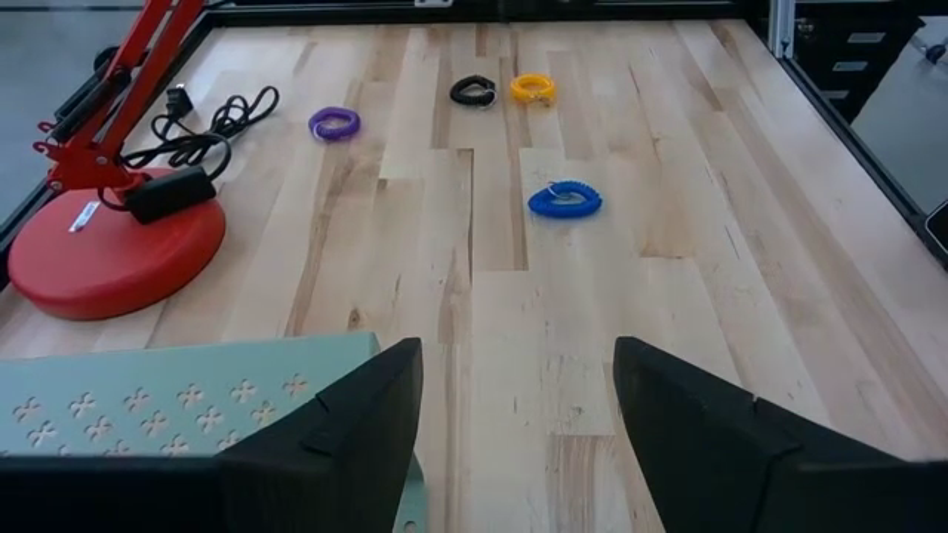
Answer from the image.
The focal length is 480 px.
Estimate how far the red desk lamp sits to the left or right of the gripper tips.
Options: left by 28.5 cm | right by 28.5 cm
left by 28.5 cm
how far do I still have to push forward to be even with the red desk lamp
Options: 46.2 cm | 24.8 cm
24.8 cm
